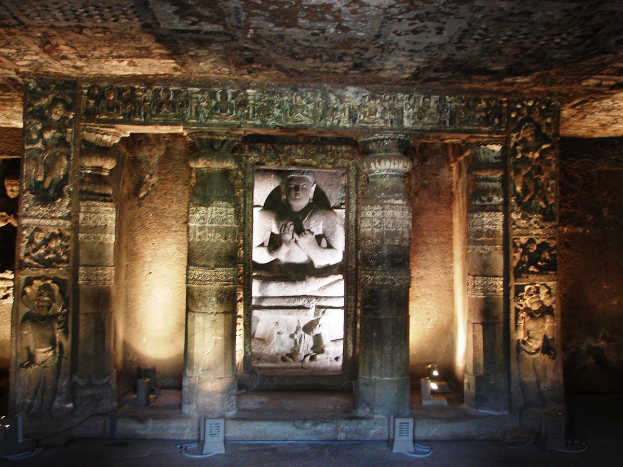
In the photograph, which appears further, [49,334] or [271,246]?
[271,246]

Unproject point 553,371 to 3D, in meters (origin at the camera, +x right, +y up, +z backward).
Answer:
(2.64, -1.50, -5.84)

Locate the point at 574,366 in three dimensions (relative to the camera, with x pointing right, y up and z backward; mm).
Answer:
(3794, -1914, -7715)

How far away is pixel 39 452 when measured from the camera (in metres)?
5.14

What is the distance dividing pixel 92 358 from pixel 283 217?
9.49ft

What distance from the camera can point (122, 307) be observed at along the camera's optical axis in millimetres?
6637

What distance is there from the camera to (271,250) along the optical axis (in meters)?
7.10

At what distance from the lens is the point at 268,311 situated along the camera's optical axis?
705 cm

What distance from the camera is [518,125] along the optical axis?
5.93 meters

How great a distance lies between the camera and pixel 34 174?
5543mm

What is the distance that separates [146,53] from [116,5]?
0.89 metres

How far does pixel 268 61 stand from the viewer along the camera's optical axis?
5.00 metres

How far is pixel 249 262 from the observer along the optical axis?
23.0 feet

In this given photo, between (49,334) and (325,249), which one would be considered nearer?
(49,334)

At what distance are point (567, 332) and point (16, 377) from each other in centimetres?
706

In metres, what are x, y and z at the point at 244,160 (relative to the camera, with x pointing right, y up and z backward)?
(-0.88, 0.95, -6.99)

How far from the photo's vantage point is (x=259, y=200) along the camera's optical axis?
23.5 feet

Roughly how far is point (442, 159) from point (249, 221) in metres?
2.71

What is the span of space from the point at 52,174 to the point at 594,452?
20.5 feet

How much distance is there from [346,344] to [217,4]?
455cm
